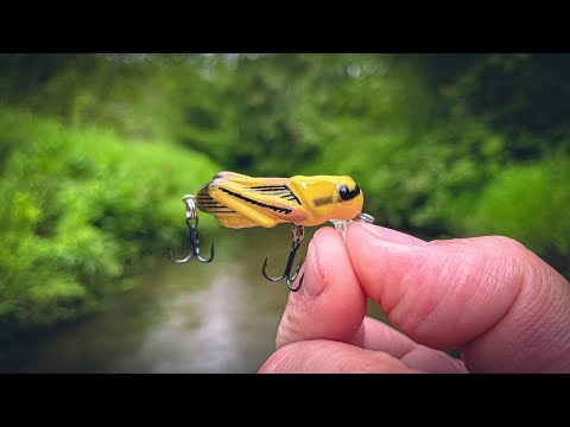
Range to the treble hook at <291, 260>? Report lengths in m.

0.100 m.

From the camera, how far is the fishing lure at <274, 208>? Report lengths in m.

0.093 m.

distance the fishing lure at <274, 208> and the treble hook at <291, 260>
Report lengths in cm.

1.3 cm.

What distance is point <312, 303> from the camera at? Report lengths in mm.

99 mm.

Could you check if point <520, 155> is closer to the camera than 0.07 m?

No.

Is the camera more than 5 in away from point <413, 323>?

No.

